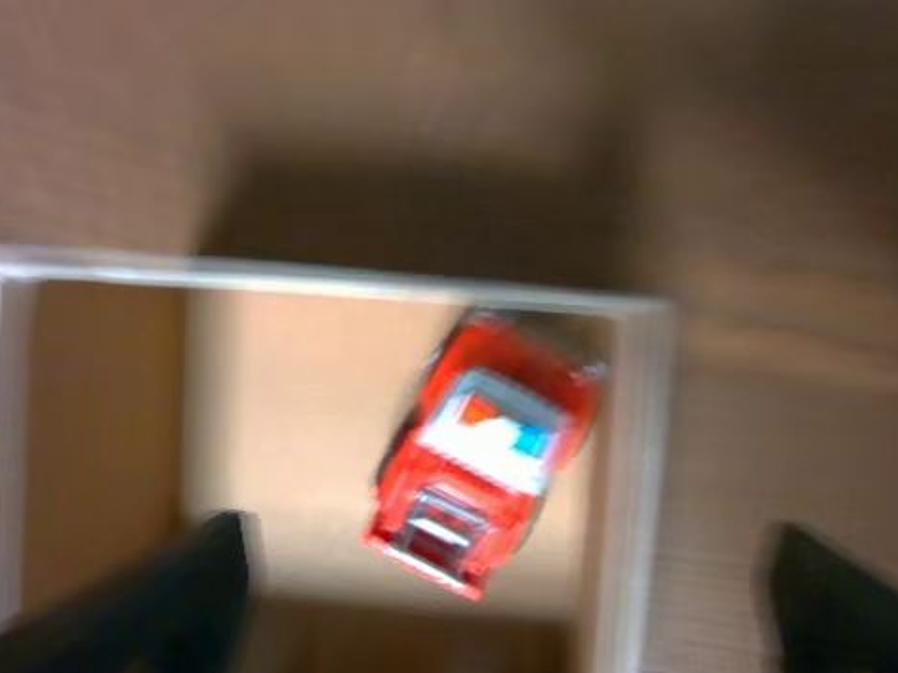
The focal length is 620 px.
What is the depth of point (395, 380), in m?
0.280
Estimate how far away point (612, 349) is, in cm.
27.6
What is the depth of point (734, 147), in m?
0.269
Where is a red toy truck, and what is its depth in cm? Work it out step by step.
Pixel: (490, 435)
Opposite edges: (422, 574), (538, 338)
Size in pixels = √((538 - 422)² + (574 - 338)²) = 263 px
True size ≈ 9.5 cm
Distance = focal length × true size / size in pixels = 620 × 9.5 / 263 = 22.4 cm
